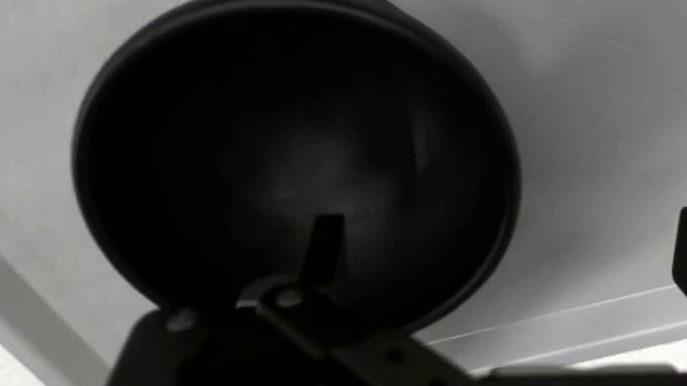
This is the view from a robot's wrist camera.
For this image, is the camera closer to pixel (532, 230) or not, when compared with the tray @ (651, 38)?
no
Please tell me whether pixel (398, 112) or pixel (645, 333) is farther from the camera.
pixel (645, 333)
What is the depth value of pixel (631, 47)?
8.0 in
